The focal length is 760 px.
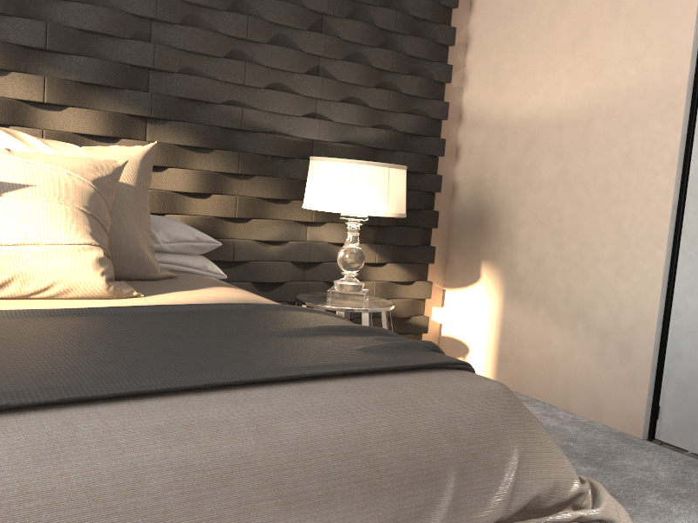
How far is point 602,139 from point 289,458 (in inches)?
103

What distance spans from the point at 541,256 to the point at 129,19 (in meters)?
2.14

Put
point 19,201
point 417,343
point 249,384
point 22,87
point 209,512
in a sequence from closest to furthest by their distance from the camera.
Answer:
point 209,512, point 249,384, point 417,343, point 19,201, point 22,87

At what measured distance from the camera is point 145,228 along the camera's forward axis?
2661 mm

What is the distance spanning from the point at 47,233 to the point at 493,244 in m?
2.48

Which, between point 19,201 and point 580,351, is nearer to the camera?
point 19,201

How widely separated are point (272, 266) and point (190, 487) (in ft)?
8.12

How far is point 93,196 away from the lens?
233cm

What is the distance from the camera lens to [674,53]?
3.14 metres

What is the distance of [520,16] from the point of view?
12.9 ft

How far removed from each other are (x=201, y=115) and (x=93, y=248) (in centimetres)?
140

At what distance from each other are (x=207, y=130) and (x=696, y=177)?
2119mm

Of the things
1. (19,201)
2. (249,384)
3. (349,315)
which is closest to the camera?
(249,384)

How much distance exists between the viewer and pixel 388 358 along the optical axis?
5.89 ft

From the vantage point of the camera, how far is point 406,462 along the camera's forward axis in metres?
1.48

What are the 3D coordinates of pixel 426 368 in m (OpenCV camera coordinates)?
(0.19, 0.26, 1.85)

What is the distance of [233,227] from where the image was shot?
3.62m

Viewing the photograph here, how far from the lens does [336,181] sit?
3253mm

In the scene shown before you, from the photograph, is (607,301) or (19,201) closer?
(19,201)

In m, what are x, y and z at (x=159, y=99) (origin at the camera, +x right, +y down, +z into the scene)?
(-0.77, -0.67, 3.32)

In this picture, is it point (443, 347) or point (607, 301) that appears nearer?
point (607, 301)

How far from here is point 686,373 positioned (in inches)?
123

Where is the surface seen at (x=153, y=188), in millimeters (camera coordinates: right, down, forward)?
(-822, -310, 3394)
